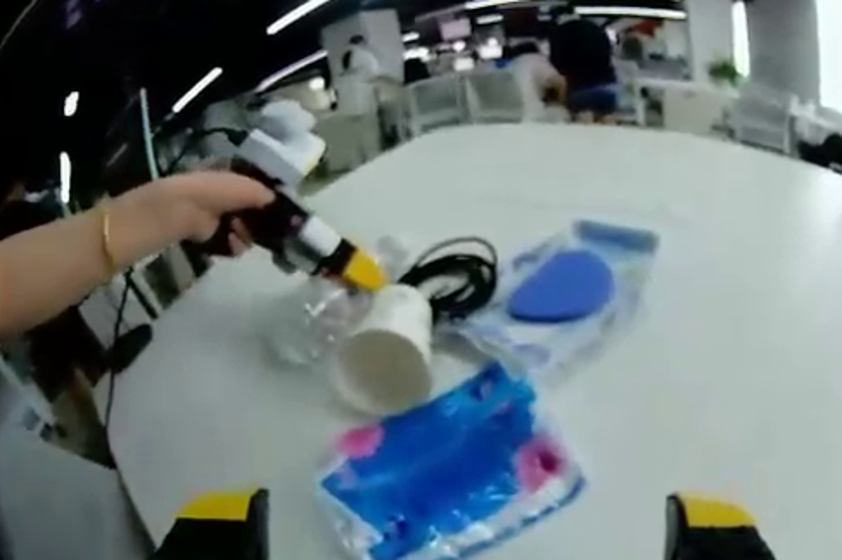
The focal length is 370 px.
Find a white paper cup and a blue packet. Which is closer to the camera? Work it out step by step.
White paper cup: at (382, 362), depth ≈ 22.8 cm
Blue packet: at (426, 488), depth ≈ 18.6 cm
Depths: 18.6 < 22.8
Answer: blue packet
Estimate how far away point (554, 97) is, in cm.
223.9
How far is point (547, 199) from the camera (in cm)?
47.9
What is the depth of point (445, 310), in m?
0.296
